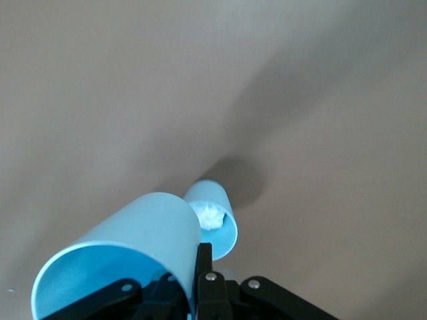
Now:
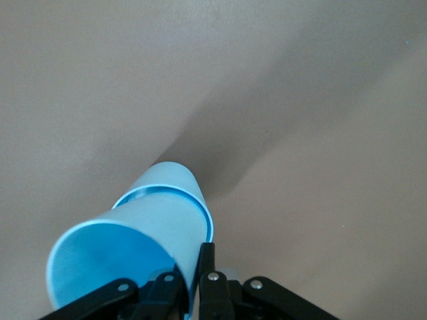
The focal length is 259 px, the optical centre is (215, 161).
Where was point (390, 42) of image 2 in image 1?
[382, 95]
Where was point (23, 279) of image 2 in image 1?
hidden
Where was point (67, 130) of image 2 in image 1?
[137, 155]
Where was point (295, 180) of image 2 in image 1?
[303, 197]
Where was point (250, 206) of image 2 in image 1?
[267, 215]
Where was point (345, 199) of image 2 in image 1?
[344, 214]
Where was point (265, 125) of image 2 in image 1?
[280, 155]
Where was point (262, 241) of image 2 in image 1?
[276, 242]
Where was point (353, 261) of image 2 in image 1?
[352, 263]
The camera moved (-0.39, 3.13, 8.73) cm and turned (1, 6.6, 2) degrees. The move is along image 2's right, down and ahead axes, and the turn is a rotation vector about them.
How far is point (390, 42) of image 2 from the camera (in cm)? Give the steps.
Same point in image 1: (382, 95)
Lens distortion: small
Corrected for the turn = (382, 95) rotated by (-1, -6.6, -2) degrees = (340, 99)
Shift in y = 99 − 42 = 57 px
Pixels from centre = 99 − 161 = -62 px
Depth = (focal length × move down − pixels from centre × move ahead) ÷ shift = (259 × 3.13 − (-62) × 8.73) ÷ 57 = (810.67 − (-541.26)) ÷ 57 = 1351.93 ÷ 57 = 23.7 cm
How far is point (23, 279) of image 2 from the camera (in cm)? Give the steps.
Same point in image 1: hidden, so can't triangulate
Depth ≈ 27.9 cm
